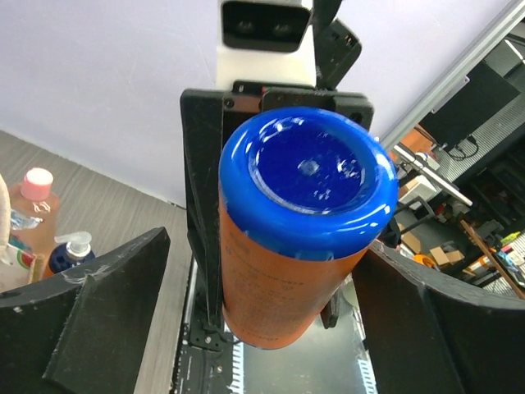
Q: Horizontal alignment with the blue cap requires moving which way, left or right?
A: right
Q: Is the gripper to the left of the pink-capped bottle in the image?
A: No
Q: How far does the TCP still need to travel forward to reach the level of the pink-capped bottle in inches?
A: 7.2
